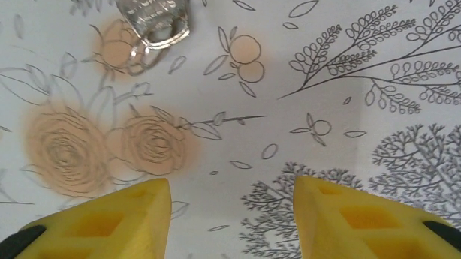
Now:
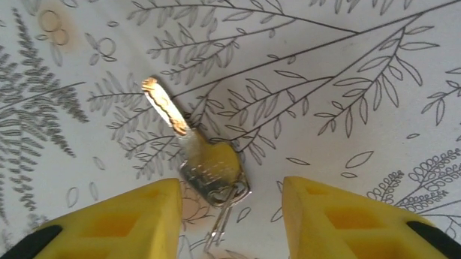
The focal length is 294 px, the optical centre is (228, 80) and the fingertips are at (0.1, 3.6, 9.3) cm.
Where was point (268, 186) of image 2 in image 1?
[208, 32]
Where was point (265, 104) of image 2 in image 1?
out of view
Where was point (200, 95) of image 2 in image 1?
out of view
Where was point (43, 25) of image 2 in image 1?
out of view
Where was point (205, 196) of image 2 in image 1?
[141, 33]
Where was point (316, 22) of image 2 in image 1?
out of view
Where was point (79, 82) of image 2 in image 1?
out of view
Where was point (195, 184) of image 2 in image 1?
[133, 18]
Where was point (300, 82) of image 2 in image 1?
out of view
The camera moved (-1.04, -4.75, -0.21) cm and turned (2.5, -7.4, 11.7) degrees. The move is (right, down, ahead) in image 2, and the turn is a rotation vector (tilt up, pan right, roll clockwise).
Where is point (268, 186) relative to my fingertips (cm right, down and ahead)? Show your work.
In image 1: (208, 32)
Lens distortion: small
Without the rotation = (208, 32) rotated by (-2.5, 7.4, -11.7) degrees = (238, 46)
Shift in y = 46 - 186 = -140 px
Pixels from centre = 46 - 80 = -34 px
Depth = (focal length * move down - pixels from centre * move ahead) / shift = (294 * (-4.75) - (-34) * (-0.21)) / (-140) = (-1396.5 - 7.14) / (-140) = -1403.64 / (-140) = 10.0 cm
Right of the camera = (x - centre x) * depth / focal length = (268 - 228) * 10.0 / 294 = 1.4 cm
Down from the camera = (y - centre y) * depth / focal length = (186 - 80) * 10.0 / 294 = 3.6 cm
From the fingertips = (right, down, depth) - fingertips = (1.4, 3.6, 10.0) - (0.1, 3.6, 9.3) = (1.3, 0.0, 0.7) cm
Between the fingers? maybe
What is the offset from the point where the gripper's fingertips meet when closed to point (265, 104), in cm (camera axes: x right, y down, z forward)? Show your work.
In image 1: out of view, so can't triangulate
Estimated depth ~ 9.2 cm
Right of the camera = (x - centre x) * depth / focal length = (265 - 228) * 9.2 / 294 = 1.2 cm
Down from the camera = (y - centre y) * depth / focal length = (104 - 80) * 9.2 / 294 = 0.8 cm
From the fingertips = (right, down, depth) - fingertips = (1.2, 0.8, 9.2) - (0.1, 3.6, 9.3) = (1.1, -2.8, -0.1) cm
Between the fingers? no
